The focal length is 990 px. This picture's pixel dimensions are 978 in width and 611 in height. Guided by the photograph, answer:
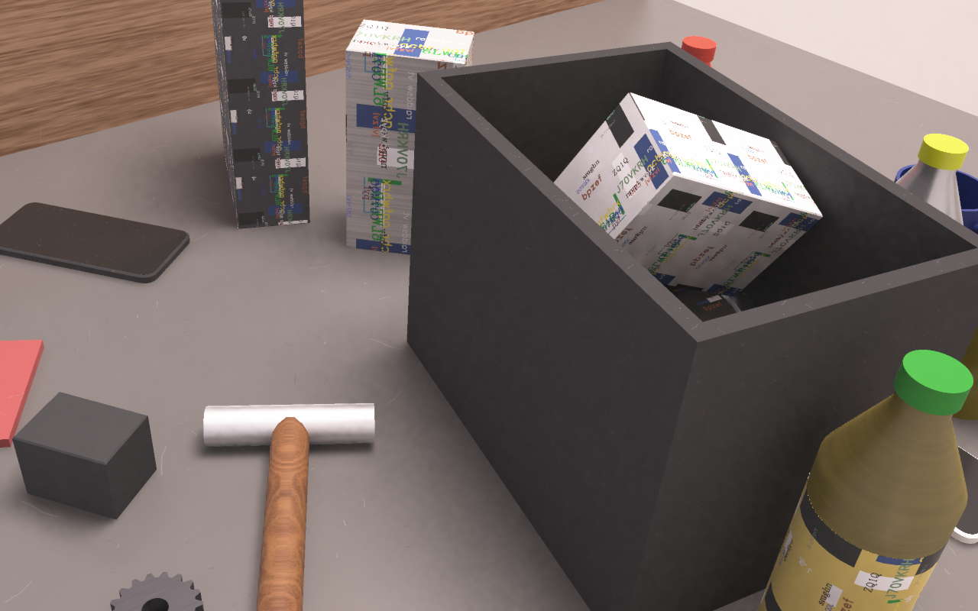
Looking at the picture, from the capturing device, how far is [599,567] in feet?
1.811

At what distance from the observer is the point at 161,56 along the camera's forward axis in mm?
1008

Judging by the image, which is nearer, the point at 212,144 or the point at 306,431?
the point at 306,431

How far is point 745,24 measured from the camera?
301.8 centimetres

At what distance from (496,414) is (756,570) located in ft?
0.601

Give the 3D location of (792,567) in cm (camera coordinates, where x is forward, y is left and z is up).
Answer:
(50.4, -15.5, -13.3)

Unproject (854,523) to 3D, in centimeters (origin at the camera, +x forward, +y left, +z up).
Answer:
(45.8, -16.9, -10.1)

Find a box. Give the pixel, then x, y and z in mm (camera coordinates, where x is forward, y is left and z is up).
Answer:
(388, 124), at (791, 80, 145)

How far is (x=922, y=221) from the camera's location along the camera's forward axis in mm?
537

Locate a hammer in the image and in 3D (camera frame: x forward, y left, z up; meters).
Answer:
(286, 478), at (0.604, 0.124, -0.106)

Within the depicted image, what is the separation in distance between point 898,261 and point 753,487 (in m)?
0.156

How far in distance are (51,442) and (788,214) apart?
0.453 metres

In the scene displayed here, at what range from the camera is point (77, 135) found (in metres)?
0.987

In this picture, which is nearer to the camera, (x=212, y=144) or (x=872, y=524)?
(x=872, y=524)

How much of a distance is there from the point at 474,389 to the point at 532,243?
152 mm

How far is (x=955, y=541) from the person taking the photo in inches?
25.21

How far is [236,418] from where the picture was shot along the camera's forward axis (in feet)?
2.112

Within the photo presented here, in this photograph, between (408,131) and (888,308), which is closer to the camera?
(888,308)

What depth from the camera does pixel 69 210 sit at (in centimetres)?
86.1
